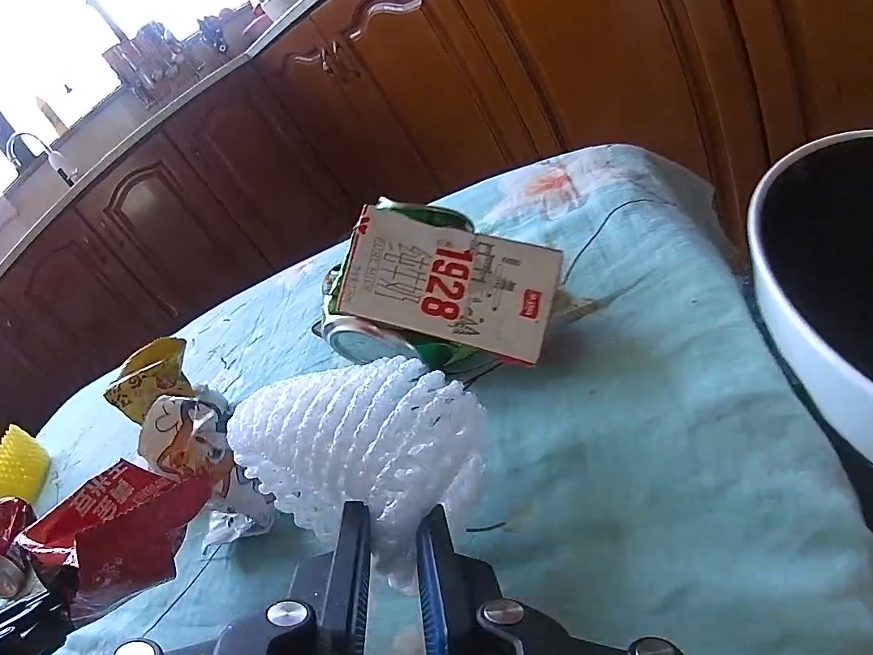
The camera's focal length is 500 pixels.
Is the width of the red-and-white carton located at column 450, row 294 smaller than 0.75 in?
no
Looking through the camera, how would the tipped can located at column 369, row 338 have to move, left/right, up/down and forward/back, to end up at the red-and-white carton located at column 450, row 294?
1.3 in to the right, then 0.6 in up, then 1.0 in back
